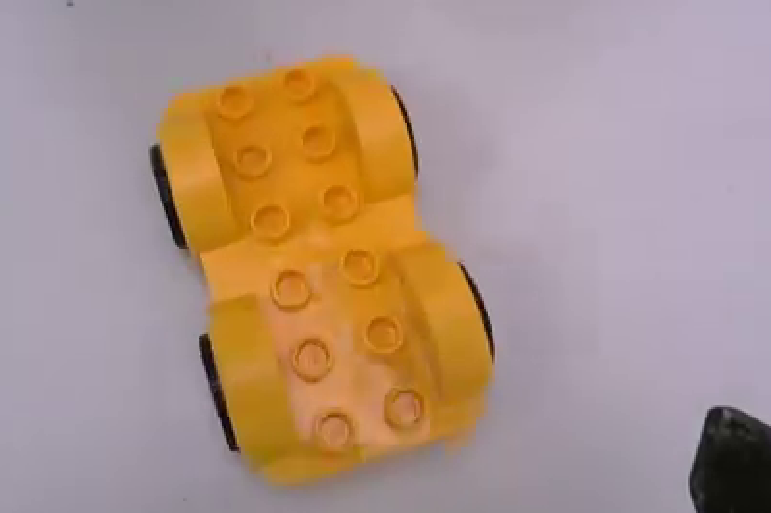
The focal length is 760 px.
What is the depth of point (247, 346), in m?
0.15
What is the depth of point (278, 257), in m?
0.17
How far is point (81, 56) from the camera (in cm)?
21.7
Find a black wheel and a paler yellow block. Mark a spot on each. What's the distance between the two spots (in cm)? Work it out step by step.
Black wheel: pixel (157, 155), depth ≈ 18.0 cm
Paler yellow block: pixel (349, 342), depth ≈ 16.6 cm
Gap in the image plane ≈ 6.1 cm
Depth gap = 18.0 - 16.6 = 1.4 cm
Distance = √(gap in the image plane² + depth gap²) = √(6.1² + 1.4²) = 6.3 cm
